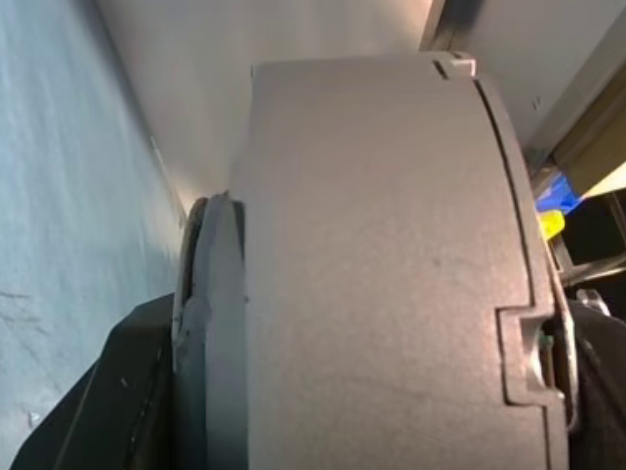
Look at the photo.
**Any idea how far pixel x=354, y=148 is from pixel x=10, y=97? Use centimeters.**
That's roughly 31.7 cm.

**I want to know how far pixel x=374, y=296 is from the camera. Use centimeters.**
I'd estimate 6.7 cm.

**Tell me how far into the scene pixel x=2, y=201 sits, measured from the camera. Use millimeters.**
296 mm, roughly.

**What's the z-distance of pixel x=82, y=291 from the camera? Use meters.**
The depth is 0.376 m.

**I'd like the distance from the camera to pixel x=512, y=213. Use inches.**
That's 2.9 in.

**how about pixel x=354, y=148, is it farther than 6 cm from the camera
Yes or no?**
Yes.

